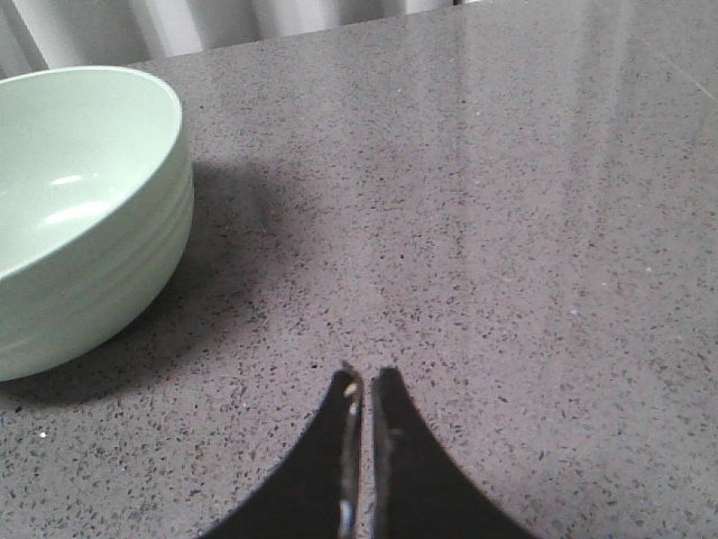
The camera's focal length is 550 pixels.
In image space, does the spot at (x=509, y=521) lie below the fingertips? Yes.
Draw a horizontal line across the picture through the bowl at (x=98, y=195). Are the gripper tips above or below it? Below.
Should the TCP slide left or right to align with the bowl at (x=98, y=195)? Left.
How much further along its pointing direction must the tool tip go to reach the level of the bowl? 10.0 inches.
